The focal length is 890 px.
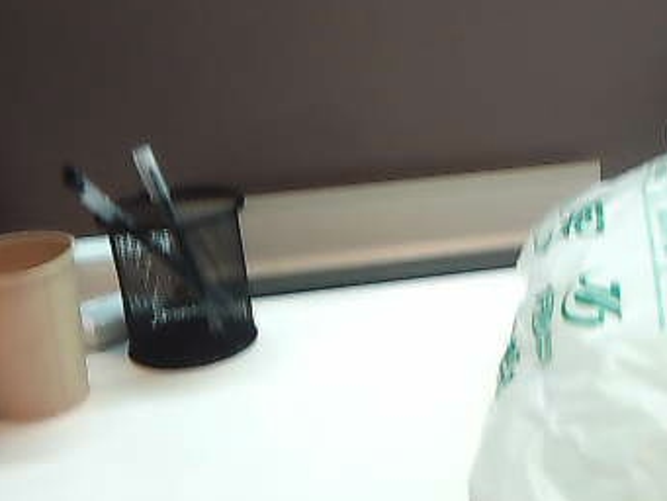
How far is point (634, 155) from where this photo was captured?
783mm

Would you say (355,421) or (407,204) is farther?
(407,204)

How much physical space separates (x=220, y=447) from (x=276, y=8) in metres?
0.38

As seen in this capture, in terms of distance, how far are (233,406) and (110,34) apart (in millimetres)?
343

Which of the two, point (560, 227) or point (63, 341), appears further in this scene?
point (63, 341)

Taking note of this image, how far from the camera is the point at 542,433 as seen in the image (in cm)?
27.8

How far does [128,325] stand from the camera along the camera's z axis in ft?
1.97

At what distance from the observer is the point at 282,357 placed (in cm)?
57.8

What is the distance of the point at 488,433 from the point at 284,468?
0.546ft

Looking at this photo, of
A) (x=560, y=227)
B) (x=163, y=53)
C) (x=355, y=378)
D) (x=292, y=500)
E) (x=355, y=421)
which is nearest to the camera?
(x=560, y=227)

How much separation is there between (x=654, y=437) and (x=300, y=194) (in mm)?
517

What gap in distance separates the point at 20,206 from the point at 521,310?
53.0 centimetres

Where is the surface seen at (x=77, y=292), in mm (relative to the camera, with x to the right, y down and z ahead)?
(-145, 24, 534)

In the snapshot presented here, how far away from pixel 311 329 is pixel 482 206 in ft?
0.72

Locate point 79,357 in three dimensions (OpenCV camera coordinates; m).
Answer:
(-0.146, 0.062, 0.542)

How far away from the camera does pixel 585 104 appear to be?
762mm

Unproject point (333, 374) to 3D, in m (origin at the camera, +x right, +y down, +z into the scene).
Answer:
(0.000, 0.076, 0.546)

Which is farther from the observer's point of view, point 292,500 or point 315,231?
point 315,231

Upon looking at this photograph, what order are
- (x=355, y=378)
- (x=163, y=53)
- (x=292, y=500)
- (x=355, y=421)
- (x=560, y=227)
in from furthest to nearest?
(x=163, y=53) → (x=355, y=378) → (x=355, y=421) → (x=292, y=500) → (x=560, y=227)

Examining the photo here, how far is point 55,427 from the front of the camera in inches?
20.72

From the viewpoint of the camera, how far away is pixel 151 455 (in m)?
0.49

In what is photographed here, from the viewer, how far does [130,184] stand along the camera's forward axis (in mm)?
764

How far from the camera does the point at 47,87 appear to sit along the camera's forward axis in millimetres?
732
